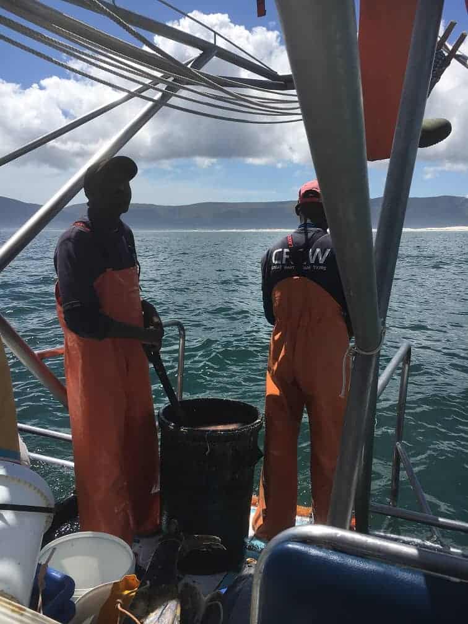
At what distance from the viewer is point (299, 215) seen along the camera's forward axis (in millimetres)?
3225

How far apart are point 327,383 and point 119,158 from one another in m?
1.73

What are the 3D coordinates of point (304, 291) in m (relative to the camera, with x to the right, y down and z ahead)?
(0.42, -0.12, 2.94)

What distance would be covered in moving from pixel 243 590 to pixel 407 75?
204 cm

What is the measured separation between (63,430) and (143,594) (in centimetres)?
519

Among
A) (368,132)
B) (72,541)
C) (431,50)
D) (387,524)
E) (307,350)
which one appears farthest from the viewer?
(387,524)

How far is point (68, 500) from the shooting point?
9.39ft

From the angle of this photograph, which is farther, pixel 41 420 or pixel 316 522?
pixel 41 420

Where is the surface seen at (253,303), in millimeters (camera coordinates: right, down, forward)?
(720, -332, 17969)

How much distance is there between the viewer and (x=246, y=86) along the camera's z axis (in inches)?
108

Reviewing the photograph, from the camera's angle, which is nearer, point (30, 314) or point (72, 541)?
point (72, 541)

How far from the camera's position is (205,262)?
39125 millimetres

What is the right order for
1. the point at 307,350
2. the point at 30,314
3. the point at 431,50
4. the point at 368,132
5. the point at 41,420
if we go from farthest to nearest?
the point at 30,314, the point at 41,420, the point at 307,350, the point at 368,132, the point at 431,50

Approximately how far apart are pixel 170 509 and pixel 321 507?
0.93 meters

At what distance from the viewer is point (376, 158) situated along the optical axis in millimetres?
1811

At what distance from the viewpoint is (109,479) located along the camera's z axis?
2.55 meters

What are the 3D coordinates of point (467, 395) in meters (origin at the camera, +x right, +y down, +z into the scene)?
(3.86, 1.39, 8.04)

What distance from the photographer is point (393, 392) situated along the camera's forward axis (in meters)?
7.94

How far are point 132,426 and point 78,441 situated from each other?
32 centimetres

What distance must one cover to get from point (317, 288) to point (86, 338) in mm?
1350

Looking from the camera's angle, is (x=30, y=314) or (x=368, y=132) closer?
(x=368, y=132)

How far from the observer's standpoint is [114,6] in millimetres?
2744

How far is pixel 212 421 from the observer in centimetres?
309
